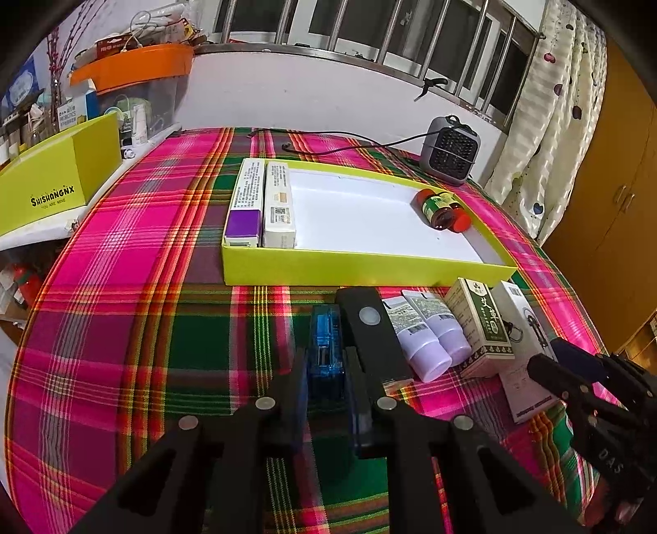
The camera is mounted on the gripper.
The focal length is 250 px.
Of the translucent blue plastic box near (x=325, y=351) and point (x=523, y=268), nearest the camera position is the translucent blue plastic box near (x=325, y=351).
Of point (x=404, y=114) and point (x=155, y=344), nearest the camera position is point (x=155, y=344).
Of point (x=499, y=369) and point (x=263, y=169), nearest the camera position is point (x=499, y=369).
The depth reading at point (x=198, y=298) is 15.3 cm.
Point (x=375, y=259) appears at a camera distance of 16.8 cm.
